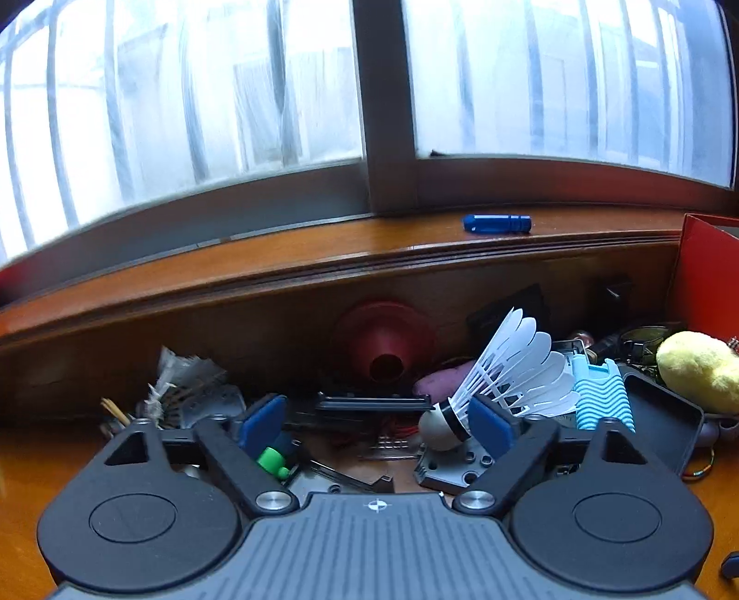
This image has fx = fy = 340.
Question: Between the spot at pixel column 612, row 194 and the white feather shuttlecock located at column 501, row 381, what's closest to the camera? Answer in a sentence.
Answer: Between the spot at pixel column 612, row 194 and the white feather shuttlecock located at column 501, row 381, the lens is nearest to the white feather shuttlecock located at column 501, row 381.

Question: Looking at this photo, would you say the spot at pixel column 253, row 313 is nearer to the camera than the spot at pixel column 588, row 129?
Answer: Yes

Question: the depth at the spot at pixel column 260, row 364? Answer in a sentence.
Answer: In this image, the depth of the spot at pixel column 260, row 364 is roughly 226mm.

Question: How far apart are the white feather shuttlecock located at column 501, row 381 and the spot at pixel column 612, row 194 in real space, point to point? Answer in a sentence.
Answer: The Euclidean distance from the white feather shuttlecock located at column 501, row 381 to the spot at pixel column 612, row 194 measures 318mm.

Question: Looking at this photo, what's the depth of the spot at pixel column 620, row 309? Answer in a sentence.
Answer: From the lens, the spot at pixel column 620, row 309 is about 243mm away.

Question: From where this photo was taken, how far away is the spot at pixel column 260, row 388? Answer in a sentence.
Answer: The spot at pixel column 260, row 388 lies at roughly 233mm from the camera.

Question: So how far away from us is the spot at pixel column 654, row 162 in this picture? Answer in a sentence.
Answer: The distance from the camera to the spot at pixel column 654, row 162 is 459mm.

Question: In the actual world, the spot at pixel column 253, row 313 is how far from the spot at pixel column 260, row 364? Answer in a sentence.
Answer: In the real scene, the spot at pixel column 253, row 313 and the spot at pixel column 260, row 364 are separated by 39mm, point to point.

